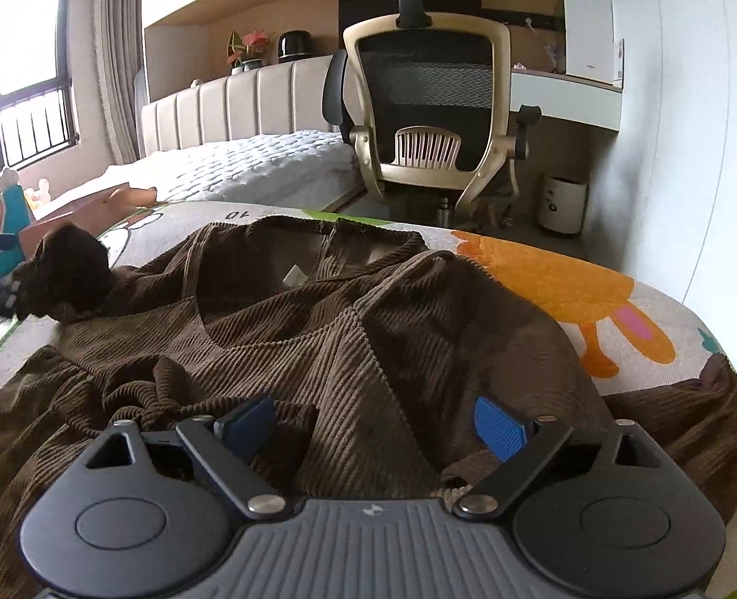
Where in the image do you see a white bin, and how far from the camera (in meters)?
[563,205], 1.473 meters

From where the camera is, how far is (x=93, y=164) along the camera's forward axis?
1937 millimetres

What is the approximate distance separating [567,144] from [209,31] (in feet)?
7.199

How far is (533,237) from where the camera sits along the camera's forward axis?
5.094 feet

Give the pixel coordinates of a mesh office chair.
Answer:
[431, 99]

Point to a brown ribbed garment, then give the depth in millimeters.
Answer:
[320, 326], 208 millimeters

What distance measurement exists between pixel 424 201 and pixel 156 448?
41.09 inches

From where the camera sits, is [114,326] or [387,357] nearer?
[387,357]

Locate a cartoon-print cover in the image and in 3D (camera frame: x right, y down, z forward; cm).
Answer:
[561, 287], at (14.6, -1.0, 24.5)

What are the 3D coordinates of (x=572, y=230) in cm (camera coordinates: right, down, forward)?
(97.9, -34.0, 150.9)

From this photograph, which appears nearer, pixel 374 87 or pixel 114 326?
pixel 114 326

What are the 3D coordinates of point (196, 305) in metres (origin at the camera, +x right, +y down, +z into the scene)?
(-0.127, 0.003, 0.243)

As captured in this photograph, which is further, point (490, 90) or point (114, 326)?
point (490, 90)

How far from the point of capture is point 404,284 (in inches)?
8.06

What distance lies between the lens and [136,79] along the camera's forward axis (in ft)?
6.124

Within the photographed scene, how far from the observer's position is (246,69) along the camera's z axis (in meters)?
1.438

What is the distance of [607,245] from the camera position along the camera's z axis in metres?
1.139

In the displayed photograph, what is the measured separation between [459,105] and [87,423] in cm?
102.7

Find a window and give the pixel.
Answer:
[26, 85]

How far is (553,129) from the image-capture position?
4.439ft

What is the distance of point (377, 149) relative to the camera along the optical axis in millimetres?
1021

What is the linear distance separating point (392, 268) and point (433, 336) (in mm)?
72

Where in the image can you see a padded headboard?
[241, 103]
